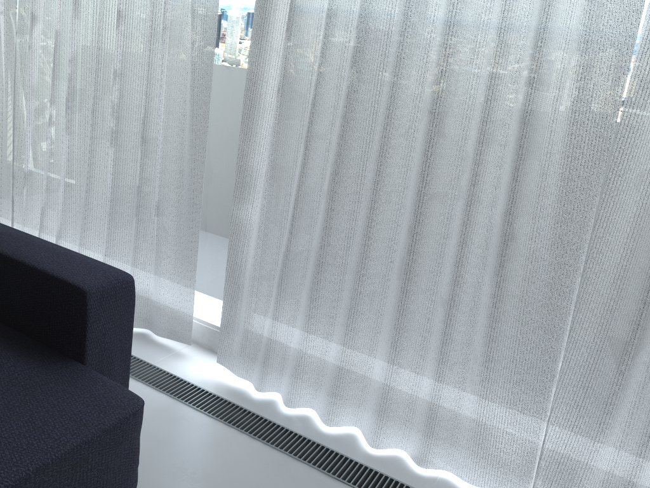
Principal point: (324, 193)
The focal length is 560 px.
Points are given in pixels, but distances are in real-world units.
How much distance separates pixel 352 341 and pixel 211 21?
1.19 m

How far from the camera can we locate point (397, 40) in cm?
160

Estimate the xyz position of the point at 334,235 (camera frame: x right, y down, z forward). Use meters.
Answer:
(0.03, 0.13, 1.76)

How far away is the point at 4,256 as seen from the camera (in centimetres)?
160

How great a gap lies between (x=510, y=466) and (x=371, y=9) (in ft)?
4.44

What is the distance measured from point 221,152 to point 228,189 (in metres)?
0.15

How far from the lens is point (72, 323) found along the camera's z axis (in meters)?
1.49

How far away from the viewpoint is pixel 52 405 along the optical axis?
1.28 m

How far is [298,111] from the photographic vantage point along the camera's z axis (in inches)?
70.9

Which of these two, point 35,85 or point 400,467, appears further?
point 35,85

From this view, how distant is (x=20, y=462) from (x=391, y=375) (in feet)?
3.28

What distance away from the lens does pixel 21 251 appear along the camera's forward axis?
1623 millimetres

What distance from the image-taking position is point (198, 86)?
6.64 ft

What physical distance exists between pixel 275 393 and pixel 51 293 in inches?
34.2

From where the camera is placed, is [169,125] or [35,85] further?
[35,85]

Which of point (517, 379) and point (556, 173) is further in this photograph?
point (517, 379)

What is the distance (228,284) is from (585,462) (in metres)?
1.22

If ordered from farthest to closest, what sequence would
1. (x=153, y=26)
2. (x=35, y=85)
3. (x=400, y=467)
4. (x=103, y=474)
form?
(x=35, y=85)
(x=153, y=26)
(x=400, y=467)
(x=103, y=474)

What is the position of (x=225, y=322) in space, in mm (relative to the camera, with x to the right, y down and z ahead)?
(-361, 464, 2027)

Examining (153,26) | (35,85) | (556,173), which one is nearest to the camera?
(556,173)

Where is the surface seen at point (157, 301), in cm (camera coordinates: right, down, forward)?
(-67, 43, 222)

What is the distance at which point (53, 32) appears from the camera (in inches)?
93.9

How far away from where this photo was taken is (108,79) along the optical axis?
2262 millimetres
